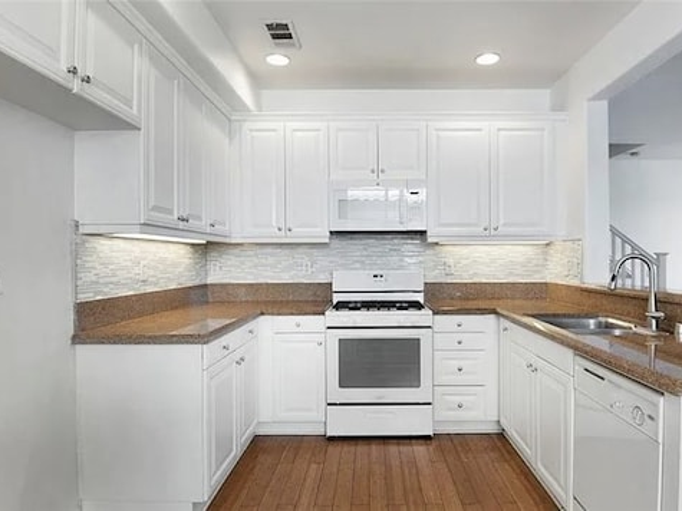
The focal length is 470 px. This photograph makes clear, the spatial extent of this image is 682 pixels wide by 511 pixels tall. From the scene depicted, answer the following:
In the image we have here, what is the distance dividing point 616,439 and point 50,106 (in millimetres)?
2457

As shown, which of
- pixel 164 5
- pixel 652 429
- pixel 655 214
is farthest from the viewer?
pixel 655 214

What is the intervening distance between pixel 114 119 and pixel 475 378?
2611 millimetres

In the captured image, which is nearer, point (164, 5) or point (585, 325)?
point (164, 5)

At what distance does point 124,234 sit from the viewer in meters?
2.35

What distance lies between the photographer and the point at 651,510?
1377 mm

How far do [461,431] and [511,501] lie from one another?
2.94 feet

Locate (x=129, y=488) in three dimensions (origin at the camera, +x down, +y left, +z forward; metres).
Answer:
(1.06, 0.95, 2.24)

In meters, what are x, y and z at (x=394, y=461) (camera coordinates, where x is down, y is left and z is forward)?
(1.25, -0.33, 2.83)

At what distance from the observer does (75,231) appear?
2295mm

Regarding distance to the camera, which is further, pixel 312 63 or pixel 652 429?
pixel 312 63

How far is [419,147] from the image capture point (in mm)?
3490

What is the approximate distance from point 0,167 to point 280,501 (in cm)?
195

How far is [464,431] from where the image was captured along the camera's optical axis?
3221mm

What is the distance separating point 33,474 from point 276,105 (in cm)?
280

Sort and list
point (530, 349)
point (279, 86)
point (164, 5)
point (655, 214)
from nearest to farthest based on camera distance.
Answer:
point (164, 5)
point (530, 349)
point (279, 86)
point (655, 214)

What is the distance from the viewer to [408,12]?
2.48m

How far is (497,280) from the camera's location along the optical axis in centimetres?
376

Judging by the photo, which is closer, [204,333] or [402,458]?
[204,333]

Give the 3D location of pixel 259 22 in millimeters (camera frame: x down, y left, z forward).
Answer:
(-1298, 446, 2668)

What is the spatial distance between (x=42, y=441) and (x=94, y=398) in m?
0.25

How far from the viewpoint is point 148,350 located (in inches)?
88.5

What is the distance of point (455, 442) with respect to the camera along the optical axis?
10.1 ft
